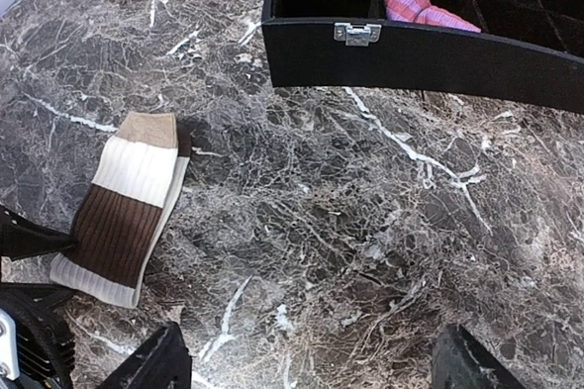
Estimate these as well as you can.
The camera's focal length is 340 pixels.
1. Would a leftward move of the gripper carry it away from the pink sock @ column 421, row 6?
yes
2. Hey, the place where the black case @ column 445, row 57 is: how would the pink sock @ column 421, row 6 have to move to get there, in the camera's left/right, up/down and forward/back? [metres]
right by 0.013 meters / down by 0.050 meters / back by 0.004 meters
